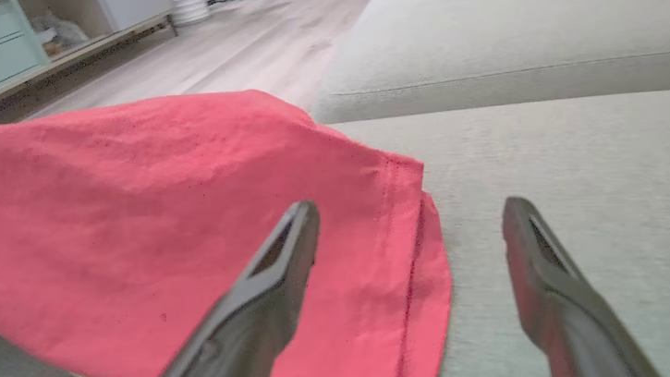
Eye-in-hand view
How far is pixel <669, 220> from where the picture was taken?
~0.196 m

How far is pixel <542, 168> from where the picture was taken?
~0.254 m

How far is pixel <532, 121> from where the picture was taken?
~0.303 m

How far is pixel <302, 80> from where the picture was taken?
~1.737 m

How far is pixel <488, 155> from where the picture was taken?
~0.282 m

